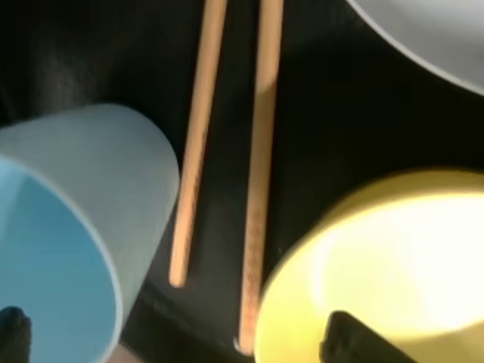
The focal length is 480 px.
Q: In a left-to-right mirrored copy of this picture, which half holds the light-blue cup: right or left?
A: right
Q: Scanning the image from right to left, would you reach the light-blue cup after or before the gripper?
A: after
